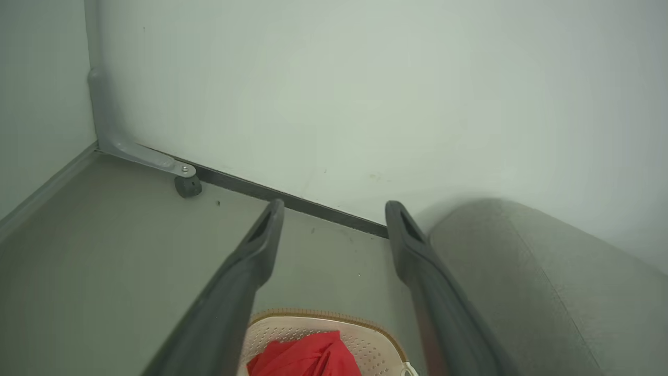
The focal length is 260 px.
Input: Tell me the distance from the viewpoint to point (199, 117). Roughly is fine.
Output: ~22 inches
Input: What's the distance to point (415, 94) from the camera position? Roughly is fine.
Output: ~21 inches
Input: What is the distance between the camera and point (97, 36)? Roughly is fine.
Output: ~17 inches
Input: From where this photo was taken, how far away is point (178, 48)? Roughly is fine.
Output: ~19 inches
